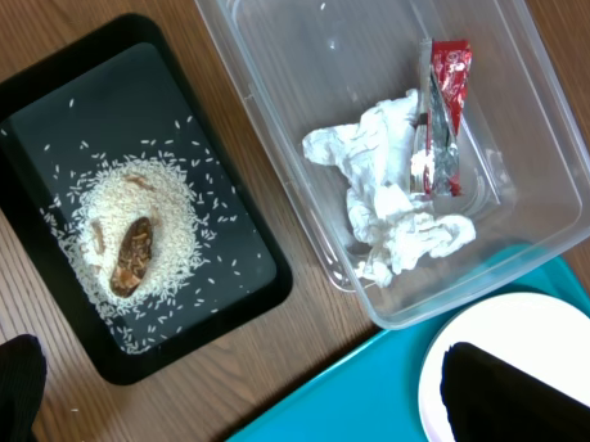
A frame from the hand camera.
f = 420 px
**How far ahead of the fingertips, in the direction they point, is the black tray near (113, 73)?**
Roughly 31.3 cm

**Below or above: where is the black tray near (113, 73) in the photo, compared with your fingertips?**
Above

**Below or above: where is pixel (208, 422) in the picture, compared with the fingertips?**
Below

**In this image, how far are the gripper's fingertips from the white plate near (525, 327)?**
Roughly 40.7 cm

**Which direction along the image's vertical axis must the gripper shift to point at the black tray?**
Up

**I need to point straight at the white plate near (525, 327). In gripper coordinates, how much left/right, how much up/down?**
Right: 26.6 cm, then down: 19.9 cm

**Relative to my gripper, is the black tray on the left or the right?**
Left

